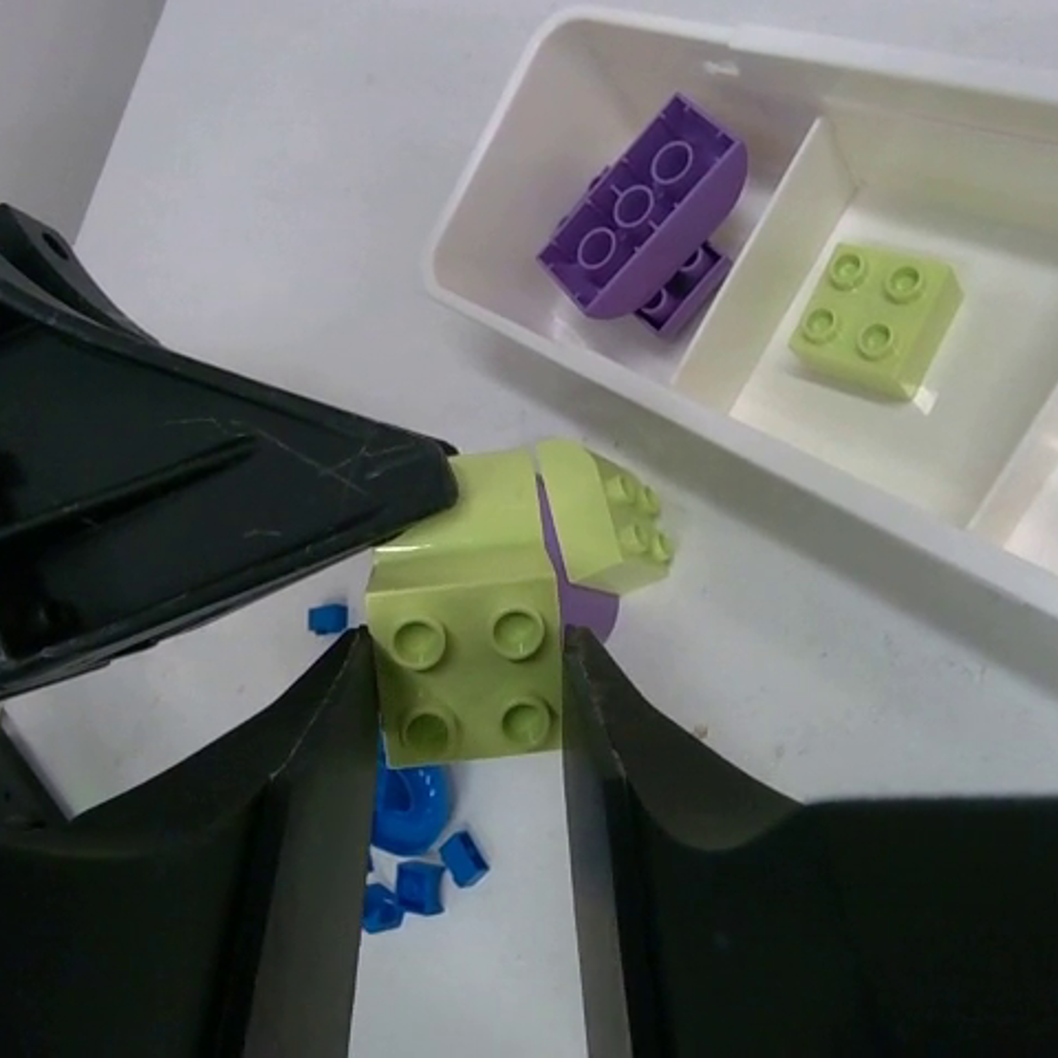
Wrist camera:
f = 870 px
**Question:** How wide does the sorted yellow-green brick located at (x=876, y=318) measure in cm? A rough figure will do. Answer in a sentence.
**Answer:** It measures about 3cm.

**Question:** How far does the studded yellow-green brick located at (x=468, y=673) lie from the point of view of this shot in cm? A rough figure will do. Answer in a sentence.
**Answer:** The depth is 14cm.

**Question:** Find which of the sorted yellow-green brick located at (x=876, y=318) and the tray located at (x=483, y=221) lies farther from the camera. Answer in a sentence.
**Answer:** It's the tray.

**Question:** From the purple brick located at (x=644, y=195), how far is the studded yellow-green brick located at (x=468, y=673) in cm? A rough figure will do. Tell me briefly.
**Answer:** approx 17cm

